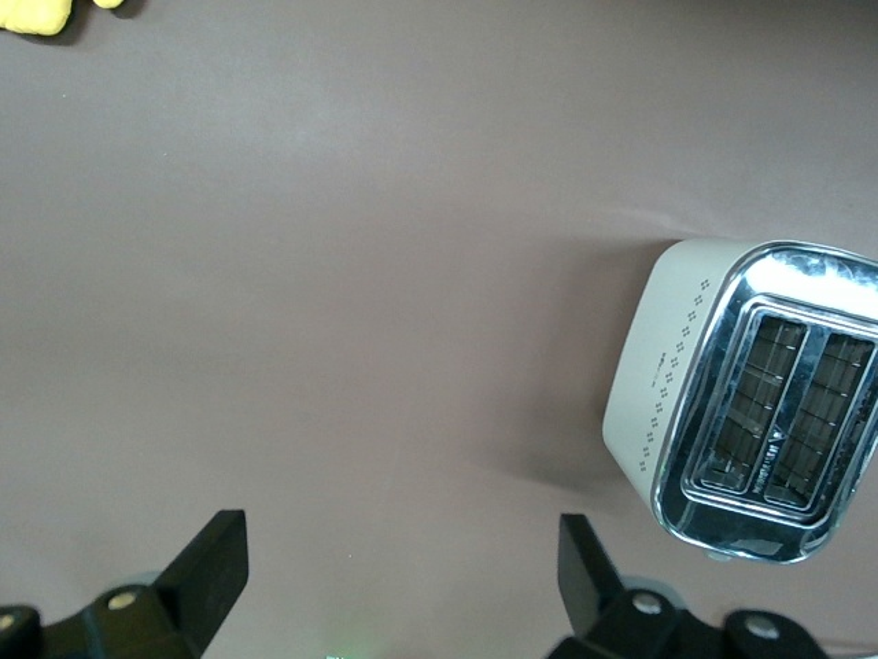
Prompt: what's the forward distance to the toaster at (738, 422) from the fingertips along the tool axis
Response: 259 millimetres

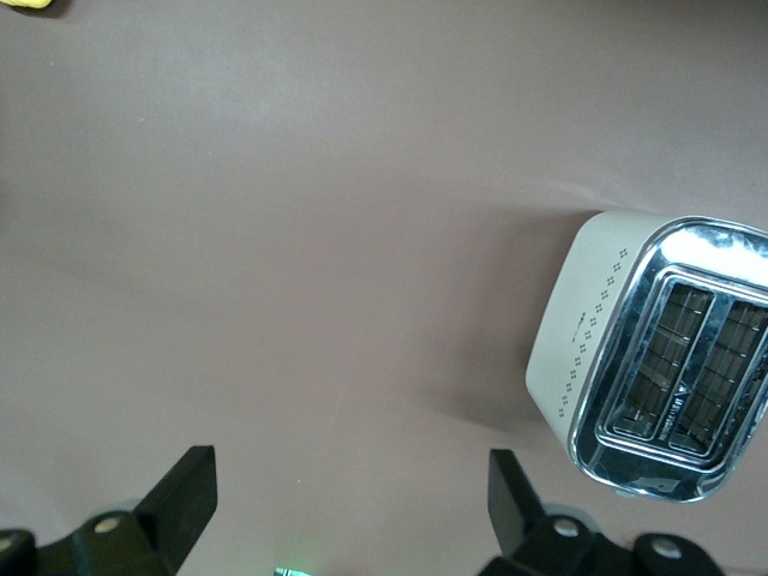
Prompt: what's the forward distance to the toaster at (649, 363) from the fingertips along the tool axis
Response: 253 millimetres

